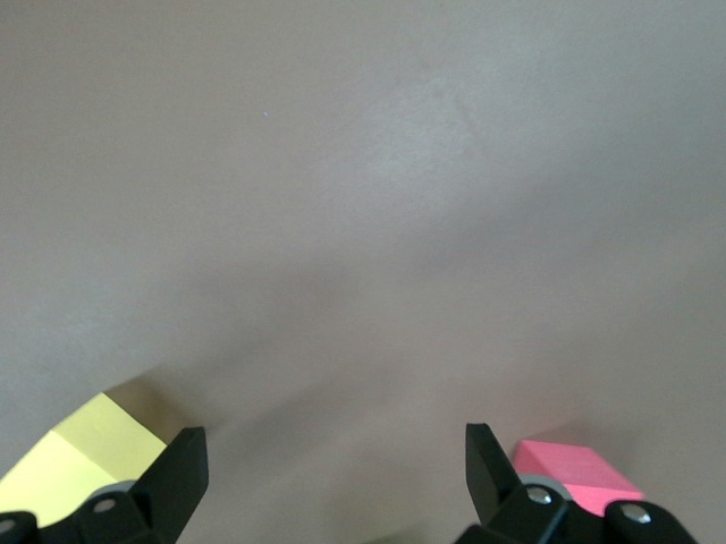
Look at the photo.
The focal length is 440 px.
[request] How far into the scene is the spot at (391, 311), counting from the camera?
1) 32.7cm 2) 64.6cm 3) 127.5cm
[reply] 1)
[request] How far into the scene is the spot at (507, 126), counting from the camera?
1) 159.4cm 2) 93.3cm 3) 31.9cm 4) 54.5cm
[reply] 3)
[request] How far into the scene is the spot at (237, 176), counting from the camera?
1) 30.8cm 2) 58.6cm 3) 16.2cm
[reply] 1)
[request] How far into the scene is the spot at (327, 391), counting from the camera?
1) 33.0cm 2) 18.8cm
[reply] 1)
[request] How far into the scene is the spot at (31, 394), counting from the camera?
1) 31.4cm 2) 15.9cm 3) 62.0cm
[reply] 1)
